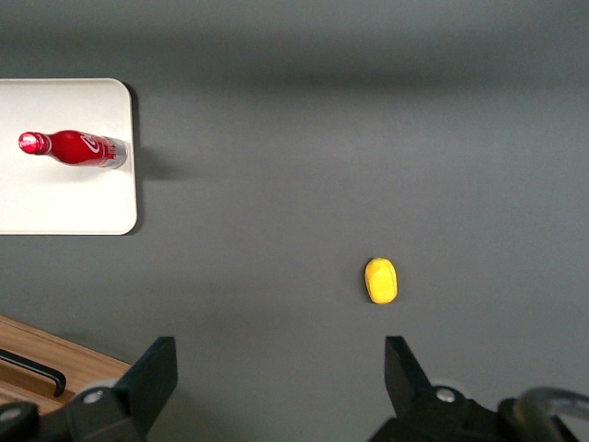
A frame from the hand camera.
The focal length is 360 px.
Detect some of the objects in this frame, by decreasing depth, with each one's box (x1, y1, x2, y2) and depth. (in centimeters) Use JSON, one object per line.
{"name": "white tray", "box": [0, 79, 137, 235], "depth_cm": 62.6}
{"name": "yellow computer mouse", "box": [364, 258, 398, 304], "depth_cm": 59.0}
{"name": "red bottle", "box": [18, 130, 127, 169], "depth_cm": 48.9}

